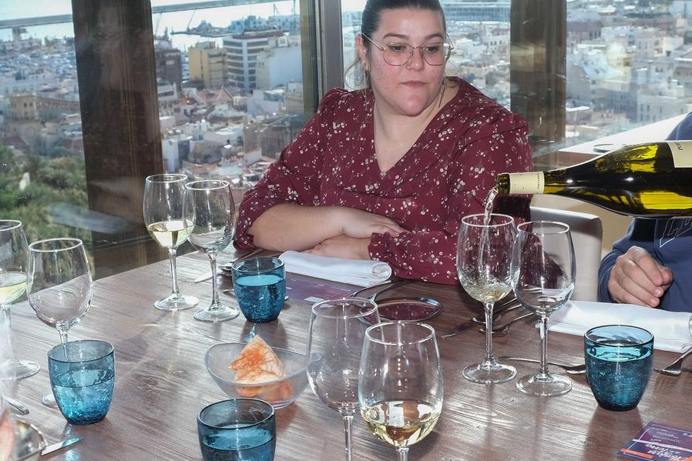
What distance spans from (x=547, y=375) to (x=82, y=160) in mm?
2090

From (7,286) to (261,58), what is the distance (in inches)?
88.3

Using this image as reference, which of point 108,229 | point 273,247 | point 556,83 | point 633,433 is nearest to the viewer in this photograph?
point 633,433

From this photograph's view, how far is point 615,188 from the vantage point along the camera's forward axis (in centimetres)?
204

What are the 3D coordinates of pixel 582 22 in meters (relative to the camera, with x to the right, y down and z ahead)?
(1.00, -0.88, 4.73)

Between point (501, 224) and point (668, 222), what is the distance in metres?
0.88

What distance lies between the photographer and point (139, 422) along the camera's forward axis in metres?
1.54

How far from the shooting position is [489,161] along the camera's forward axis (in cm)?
254

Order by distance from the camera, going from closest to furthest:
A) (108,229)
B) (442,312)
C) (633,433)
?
(633,433), (442,312), (108,229)

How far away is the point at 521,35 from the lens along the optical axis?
4547 mm

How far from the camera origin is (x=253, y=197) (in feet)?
8.83

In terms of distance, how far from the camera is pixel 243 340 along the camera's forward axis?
1.81 m

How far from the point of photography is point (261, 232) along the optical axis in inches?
99.6

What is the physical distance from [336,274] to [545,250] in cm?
68

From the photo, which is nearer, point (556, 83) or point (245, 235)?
point (245, 235)

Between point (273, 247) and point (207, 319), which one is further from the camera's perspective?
point (273, 247)

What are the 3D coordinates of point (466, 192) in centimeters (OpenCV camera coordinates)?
(27, -9, 251)

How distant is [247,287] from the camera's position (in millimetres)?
1878

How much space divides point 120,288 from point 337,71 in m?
1.90

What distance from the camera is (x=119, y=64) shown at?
11.0 feet

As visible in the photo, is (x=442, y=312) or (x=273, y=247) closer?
(x=442, y=312)

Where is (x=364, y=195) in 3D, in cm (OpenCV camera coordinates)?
(4, -8, 269)

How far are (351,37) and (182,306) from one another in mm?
2135
